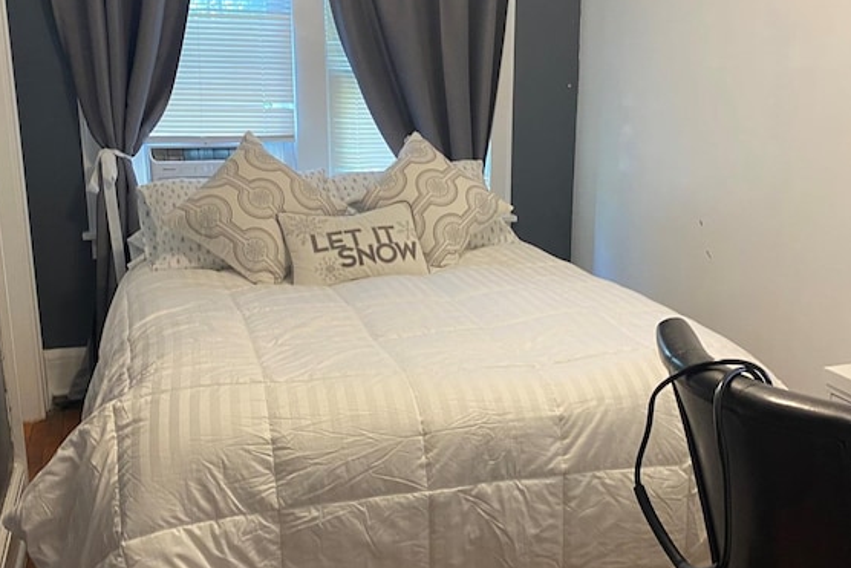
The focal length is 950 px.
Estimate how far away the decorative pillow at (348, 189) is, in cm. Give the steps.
Endpoints: (306, 175), (382, 174)
Physical size: about 28.5 cm
Size in pixels = sqrt((382 - 306)^2 + (175 - 174)^2) = 76 px
Distance from the camera = focal length * physical size / size in pixels = 950 * 28.5 / 76 = 356.2 cm
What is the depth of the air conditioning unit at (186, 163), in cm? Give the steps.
Endpoints: (148, 152), (234, 150)
Physical size: about 34.5 cm
Size in pixels = sqrt((234 - 148)^2 + (152 - 150)^2) = 86 px
Distance from the camera = focal length * physical size / size in pixels = 950 * 34.5 / 86 = 381.1 cm
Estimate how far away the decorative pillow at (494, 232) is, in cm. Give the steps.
Endpoints: (468, 247), (515, 235)
Physical size: about 18.2 cm
Size in pixels = sqrt((515 - 468)^2 + (247 - 235)^2) = 49 px
Distance from the camera = focal length * physical size / size in pixels = 950 * 18.2 / 49 = 352.9 cm
